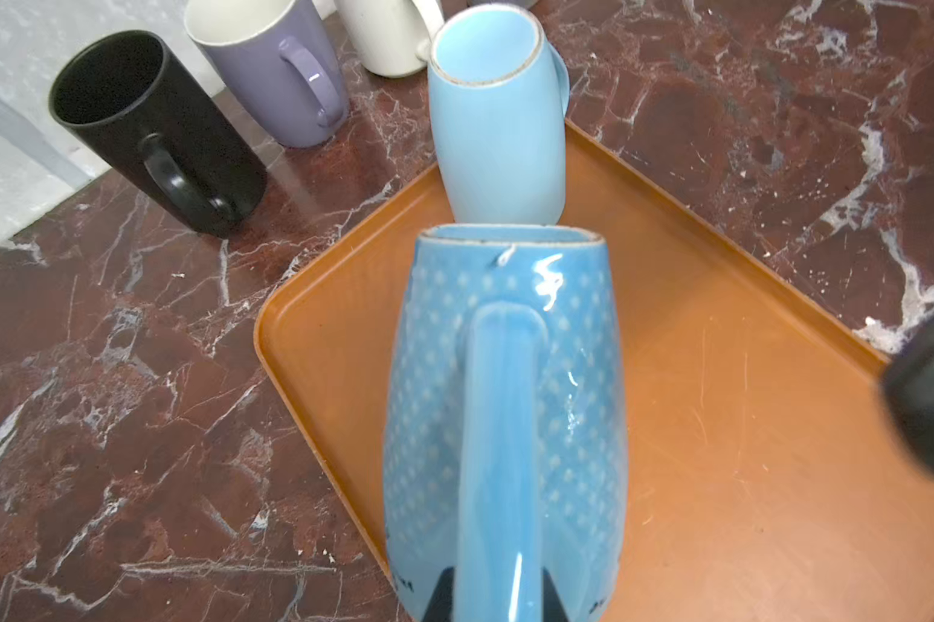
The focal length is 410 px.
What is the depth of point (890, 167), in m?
0.269
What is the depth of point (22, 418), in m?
0.298
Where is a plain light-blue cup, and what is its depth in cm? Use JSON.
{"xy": [498, 79], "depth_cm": 19.2}
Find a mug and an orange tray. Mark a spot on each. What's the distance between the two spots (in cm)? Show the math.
Mug: at (507, 464), depth ≈ 7.3 cm
Orange tray: at (821, 577), depth ≈ 19.7 cm
Difference in the image plane ≈ 17.5 cm
Depth difference = 19.7 − 7.3 = 12.4 cm
Total distance = √(difference in the image plane² + depth difference²) = √(17.5² + 12.4²) = 21.4 cm
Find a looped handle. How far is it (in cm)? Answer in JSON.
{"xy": [293, 51], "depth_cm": 27.4}
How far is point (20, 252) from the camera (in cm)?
35.6
